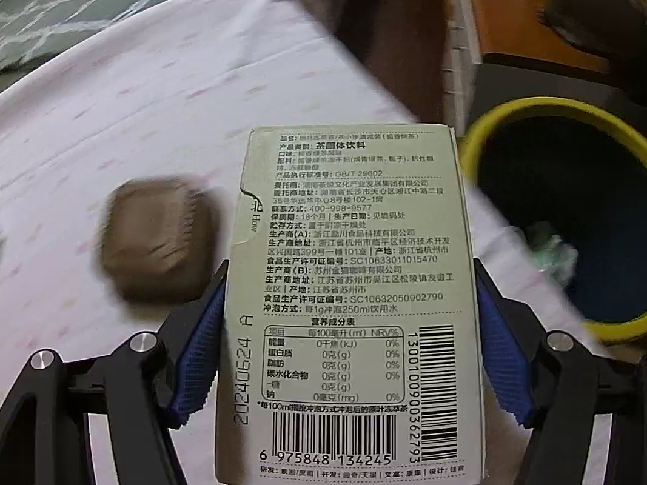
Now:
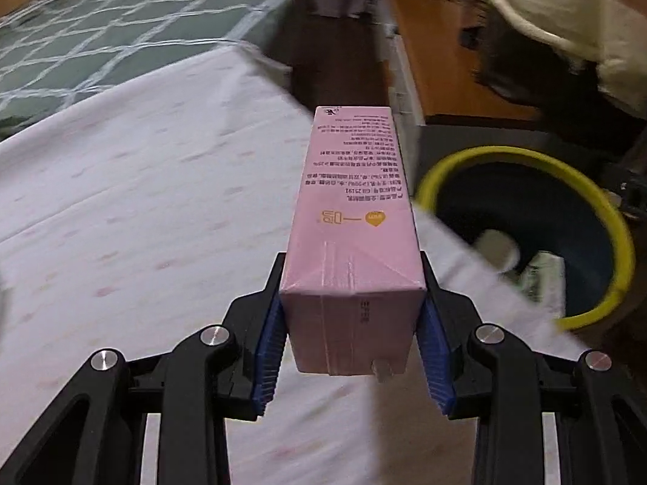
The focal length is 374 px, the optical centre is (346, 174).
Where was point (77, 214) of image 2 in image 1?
[73, 159]
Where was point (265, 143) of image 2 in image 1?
[280, 78]
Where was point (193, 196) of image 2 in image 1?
[190, 139]
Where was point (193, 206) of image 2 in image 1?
[188, 151]
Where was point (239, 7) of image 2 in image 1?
out of view
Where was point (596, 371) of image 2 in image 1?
on the gripper
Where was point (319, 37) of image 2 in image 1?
out of view
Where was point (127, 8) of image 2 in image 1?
out of view
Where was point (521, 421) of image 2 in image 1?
on the gripper
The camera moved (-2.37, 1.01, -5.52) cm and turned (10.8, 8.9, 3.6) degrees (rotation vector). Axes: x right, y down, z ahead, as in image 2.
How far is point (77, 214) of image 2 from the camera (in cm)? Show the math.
Match in image 1: (73, 159)
Lens distortion: too large to triangulate
Depth ≈ 25.6 cm
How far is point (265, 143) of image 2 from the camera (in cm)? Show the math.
Match in image 1: (280, 78)
Lens distortion: small
Corrected for the turn = (280, 78) rotated by (-10.8, -8.9, -3.6) degrees = (217, 154)
Shift in x = 217 − 265 = -48 px
Pixels from centre = 217 − 346 = -129 px
Depth = (focal length × move right − pixels from centre × move ahead) ÷ shift = (374 × (-2.37) − (-129) × (-5.52)) ÷ (-48) = (-886.38 − 712.08) ÷ (-48) = -1598.46 ÷ (-48) = 33.3 cm
